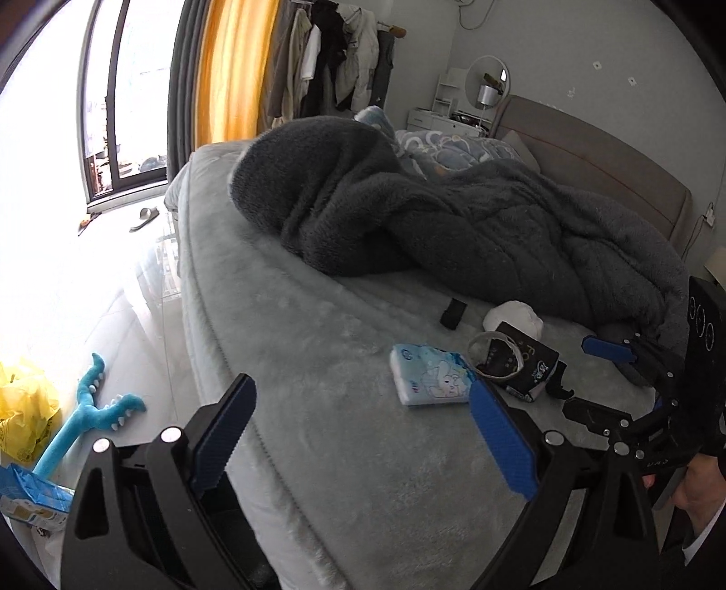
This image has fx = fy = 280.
Depth of pixel column 213, row 461 from the viewer?
Answer:
6.7 cm
Depth of pixel column 387, row 345 from the viewer?
Answer:
25.7 cm
Depth of pixel column 248, row 171 from the viewer?
Answer:
29.9 cm
Depth of pixel column 324, row 90 from the viewer?
Answer:
137.8 cm
Depth of pixel column 449, row 466 from the viewer?
Answer:
16.6 cm
Depth of pixel column 514, row 223 from the viewer?
Answer:
37.8 cm
depth from camera for pixel column 149, row 328
Answer:
71.3 cm
Could you work out the distance between pixel column 324, row 90 and pixel column 213, row 461?
Answer:
190.0 cm
